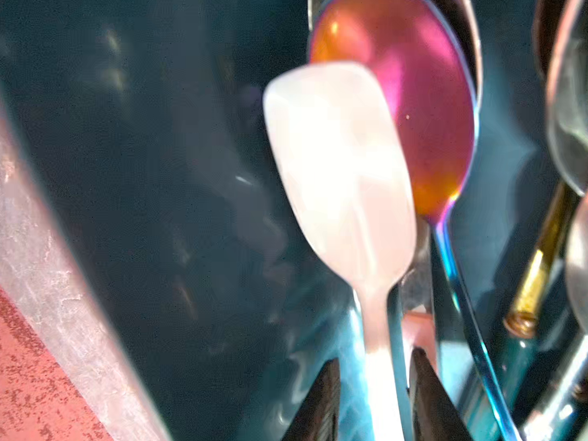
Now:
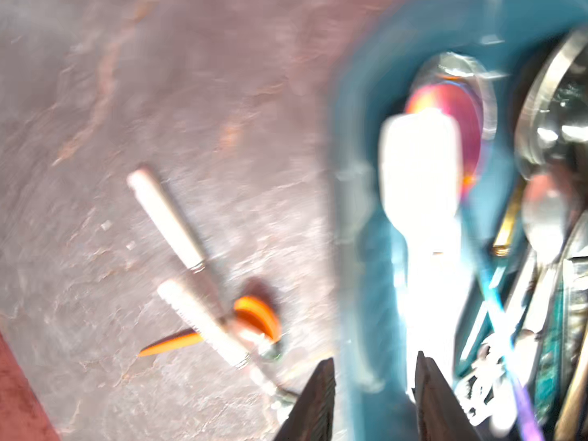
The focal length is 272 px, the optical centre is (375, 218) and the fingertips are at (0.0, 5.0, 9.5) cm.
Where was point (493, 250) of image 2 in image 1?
[510, 321]
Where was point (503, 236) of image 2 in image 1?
[528, 295]
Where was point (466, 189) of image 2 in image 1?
[438, 215]
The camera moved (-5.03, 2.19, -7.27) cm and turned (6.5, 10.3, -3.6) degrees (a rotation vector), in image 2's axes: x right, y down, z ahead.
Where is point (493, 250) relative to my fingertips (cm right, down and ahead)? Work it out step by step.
In image 1: (510, 321)
Lens distortion: small
Without the rotation = (510, 321) rotated by (-6.5, -10.3, 3.6) degrees = (451, 356)
Shift in y = 356 − 250 = 106 px
Pixels from centre = 356 − 218 = 138 px
Depth = (focal length × move down − pixels from centre × move ahead) ÷ shift = (272 × 2.19 − 138 × (-7.27)) ÷ 106 = (595.68 − (-1003.26)) ÷ 106 = 1598.94 ÷ 106 = 15.1 cm
Right of the camera = (x − centre x) × depth ÷ focal length = (493 − 375) × 15.1 ÷ 272 = 6.6 cm
Down from the camera = (y − centre y) × depth ÷ focal length = (250 − 218) × 15.1 ÷ 272 = 1.8 cm
From the fingertips = (right, down, depth) − fingertips = (6.6, 1.8, 15.1) − (0.0, 5.0, 9.5) = (6.6, -3.2, 5.6) cm
Between the fingers? no
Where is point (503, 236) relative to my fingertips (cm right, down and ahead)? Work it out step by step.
In image 1: (528, 295)
Lens distortion: small
Without the rotation = (528, 295) rotated by (-6.5, -10.3, 3.6) degrees = (468, 330)
Shift in y = 330 − 236 = 94 px
Pixels from centre = 330 − 218 = 112 px
Depth = (focal length × move down − pixels from centre × move ahead) ÷ shift = (272 × 2.19 − 112 × (-7.27)) ÷ 94 = (595.68 − (-814.24)) ÷ 94 = 1409.92 ÷ 94 = 15.0 cm
Right of the camera = (x − centre x) × depth ÷ focal length = (503 − 375) × 15.0 ÷ 272 = 7.1 cm
Down from the camera = (y − centre y) × depth ÷ focal length = (236 − 218) × 15.0 ÷ 272 = 1.0 cm
From the fingertips = (right, down, depth) − fingertips = (7.1, 1.0, 15.0) − (0.0, 5.0, 9.5) = (7.1, -4.0, 5.5) cm
Between the fingers? no
